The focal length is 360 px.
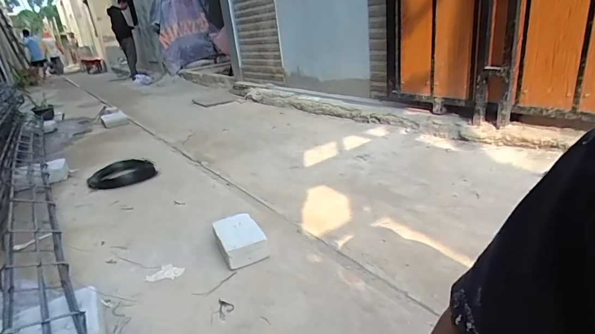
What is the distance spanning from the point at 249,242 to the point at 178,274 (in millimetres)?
224

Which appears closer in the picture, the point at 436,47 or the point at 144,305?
the point at 144,305

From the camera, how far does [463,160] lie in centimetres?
147.7

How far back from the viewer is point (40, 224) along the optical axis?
1280mm

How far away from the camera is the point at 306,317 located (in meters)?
0.827

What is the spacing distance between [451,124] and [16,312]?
68.63 inches

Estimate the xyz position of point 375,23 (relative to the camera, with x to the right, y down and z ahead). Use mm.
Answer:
(455, -839, 2102)

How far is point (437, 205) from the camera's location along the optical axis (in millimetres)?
1210

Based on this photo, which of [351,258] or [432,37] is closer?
[351,258]

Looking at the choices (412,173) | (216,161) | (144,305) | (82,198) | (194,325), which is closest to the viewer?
(194,325)

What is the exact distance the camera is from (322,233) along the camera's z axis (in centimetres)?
116.2

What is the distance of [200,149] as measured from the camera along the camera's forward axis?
2.117 m

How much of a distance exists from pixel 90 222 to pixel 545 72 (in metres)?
1.828

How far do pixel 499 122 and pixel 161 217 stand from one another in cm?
144.6

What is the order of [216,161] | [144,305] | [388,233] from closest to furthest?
[144,305] → [388,233] → [216,161]

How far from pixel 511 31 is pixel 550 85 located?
10.29 inches

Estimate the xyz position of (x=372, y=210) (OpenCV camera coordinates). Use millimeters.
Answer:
(255, 149, 1229)

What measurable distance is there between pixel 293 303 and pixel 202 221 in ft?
1.965

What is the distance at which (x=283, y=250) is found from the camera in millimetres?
1050

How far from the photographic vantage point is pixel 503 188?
124.3 centimetres

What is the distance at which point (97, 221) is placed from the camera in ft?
4.534

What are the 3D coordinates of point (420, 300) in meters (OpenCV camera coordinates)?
(0.284, 0.308, 0.830)
